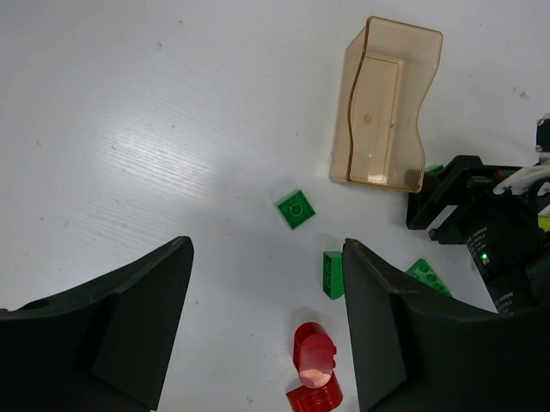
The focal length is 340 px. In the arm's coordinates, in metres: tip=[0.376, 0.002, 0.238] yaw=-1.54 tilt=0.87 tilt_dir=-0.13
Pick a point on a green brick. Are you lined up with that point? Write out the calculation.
Green brick: pixel (295, 208)
Spot straight below the gripper: (232, 218)
Gap right in the picture ~ 0.065 m
Gap up in the picture ~ 0.012 m
Picture right, in the arm's axes = (cos(yaw), sin(yaw)) = (cos(-1.54), sin(-1.54)) = (0.031, -1.000)
Picture up, in the arm's axes = (-sin(yaw), cos(yaw)) = (1.000, 0.031)
Move = gap right * picture right + gap up * picture up = 0.065 * (0.031, -1.000) + 0.012 * (1.000, 0.031) = (0.014, -0.065) m
Target = tip + move = (0.376, 0.002) + (0.014, -0.065) = (0.390, -0.063) m
Length of the move = sqrt(0.014**2 + (-0.065)**2) = 0.066 m
Lined up (within 0.02 m)? 0.066 >= 0.02, so no
